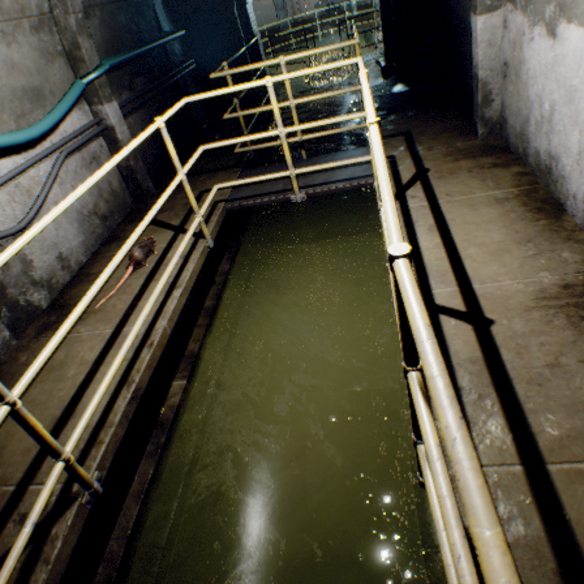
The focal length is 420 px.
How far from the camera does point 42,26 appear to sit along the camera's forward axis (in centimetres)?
406

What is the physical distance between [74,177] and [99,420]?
2.93 meters

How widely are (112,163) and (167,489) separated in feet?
7.82

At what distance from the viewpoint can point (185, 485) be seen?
10.7ft

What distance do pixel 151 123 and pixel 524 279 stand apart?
5607 mm

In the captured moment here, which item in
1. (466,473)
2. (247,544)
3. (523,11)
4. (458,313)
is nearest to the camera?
(466,473)

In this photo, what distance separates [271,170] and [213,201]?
3.10ft

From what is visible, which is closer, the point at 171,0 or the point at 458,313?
the point at 458,313

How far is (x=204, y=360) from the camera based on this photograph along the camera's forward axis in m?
4.18

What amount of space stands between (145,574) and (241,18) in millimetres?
11317

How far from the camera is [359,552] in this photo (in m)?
2.72

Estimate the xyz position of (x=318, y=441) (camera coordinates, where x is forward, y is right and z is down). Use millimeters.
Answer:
(3362, 210, 1150)

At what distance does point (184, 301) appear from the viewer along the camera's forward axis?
3682 millimetres

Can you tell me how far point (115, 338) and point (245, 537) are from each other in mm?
1727

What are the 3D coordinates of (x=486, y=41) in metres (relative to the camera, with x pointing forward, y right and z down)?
(3.95, 1.95, -2.51)

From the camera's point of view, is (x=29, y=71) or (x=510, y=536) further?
(x=29, y=71)

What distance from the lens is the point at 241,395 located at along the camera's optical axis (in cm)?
390

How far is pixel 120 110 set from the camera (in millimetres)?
5022

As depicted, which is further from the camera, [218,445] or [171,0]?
[171,0]

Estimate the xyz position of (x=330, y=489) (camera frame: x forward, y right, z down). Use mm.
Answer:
(3056, 272, 1375)

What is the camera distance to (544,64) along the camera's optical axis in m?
3.12

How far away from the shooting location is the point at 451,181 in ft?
13.1

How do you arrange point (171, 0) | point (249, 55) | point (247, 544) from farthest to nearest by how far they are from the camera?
1. point (249, 55)
2. point (171, 0)
3. point (247, 544)
